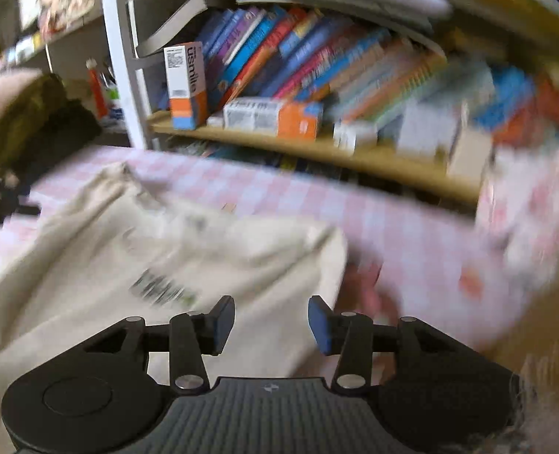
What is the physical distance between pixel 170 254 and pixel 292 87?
0.976ft

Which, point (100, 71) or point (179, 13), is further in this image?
point (100, 71)

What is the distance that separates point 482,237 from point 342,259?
8.11 inches

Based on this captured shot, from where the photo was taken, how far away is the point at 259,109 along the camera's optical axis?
0.369 meters

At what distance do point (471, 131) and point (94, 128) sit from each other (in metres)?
0.746

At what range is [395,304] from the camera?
226 millimetres

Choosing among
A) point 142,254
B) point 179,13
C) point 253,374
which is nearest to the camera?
point 253,374

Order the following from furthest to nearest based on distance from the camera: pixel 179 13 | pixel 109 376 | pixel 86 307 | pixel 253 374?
pixel 179 13, pixel 86 307, pixel 253 374, pixel 109 376

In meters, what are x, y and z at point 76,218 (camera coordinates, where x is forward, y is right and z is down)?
(0.276, -0.255, -0.013)

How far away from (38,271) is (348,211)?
1.234ft

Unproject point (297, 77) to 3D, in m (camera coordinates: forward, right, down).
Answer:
(0.367, 0.029, -0.224)

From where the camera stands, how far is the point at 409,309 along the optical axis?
8.75 inches

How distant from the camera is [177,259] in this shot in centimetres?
25.5

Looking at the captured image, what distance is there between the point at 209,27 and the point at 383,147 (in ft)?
1.122

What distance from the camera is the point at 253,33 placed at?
0.342m

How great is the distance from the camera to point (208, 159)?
1.340 feet

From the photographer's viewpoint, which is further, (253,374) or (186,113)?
(186,113)

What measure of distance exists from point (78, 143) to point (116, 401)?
2.155ft

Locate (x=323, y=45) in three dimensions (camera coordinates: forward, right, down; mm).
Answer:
(322, 64, -255)

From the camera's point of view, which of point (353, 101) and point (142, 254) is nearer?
point (142, 254)

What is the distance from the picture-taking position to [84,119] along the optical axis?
1.598 feet

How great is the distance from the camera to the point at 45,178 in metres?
0.386

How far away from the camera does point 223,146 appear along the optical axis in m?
0.425
